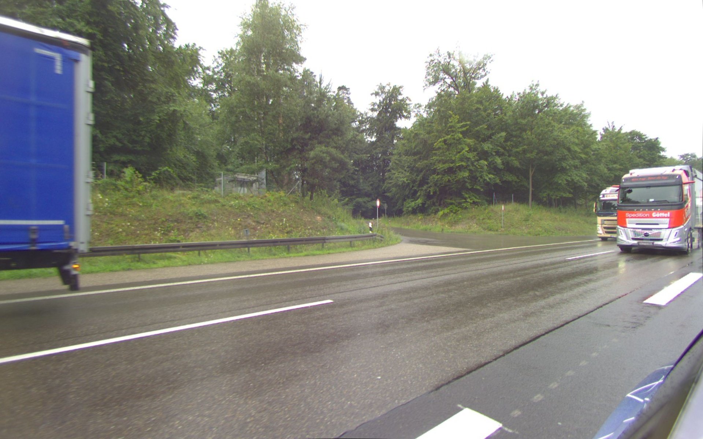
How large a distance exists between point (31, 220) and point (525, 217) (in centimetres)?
3733

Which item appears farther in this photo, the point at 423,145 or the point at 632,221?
the point at 423,145

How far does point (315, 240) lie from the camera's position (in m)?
16.8

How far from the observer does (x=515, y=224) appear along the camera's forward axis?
34.1 meters

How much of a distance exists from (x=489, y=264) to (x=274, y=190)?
12054 millimetres

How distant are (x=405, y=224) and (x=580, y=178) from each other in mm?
20519

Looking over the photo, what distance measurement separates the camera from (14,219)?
15.3ft

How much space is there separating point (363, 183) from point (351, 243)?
155ft

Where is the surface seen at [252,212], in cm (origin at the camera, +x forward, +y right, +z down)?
(1754, -454, -12)

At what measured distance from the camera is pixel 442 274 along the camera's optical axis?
951 centimetres

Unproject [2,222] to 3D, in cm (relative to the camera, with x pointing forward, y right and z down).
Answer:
(458, -435, 9)

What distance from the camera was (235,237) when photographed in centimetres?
1605

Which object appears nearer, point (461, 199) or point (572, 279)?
point (572, 279)

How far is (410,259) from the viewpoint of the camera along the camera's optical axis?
13019 mm

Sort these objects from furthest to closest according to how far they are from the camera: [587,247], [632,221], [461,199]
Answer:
[461,199]
[587,247]
[632,221]

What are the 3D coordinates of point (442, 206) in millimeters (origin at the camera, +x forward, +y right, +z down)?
(39115, 10317, -884)

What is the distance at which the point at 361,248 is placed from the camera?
18.4 m

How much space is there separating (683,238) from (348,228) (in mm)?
15477

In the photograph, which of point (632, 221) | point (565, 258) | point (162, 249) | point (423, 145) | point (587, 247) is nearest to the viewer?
point (162, 249)

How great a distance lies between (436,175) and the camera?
38774 mm

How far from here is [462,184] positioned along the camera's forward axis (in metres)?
37.5

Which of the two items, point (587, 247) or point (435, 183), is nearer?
point (587, 247)

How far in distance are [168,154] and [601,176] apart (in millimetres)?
48998
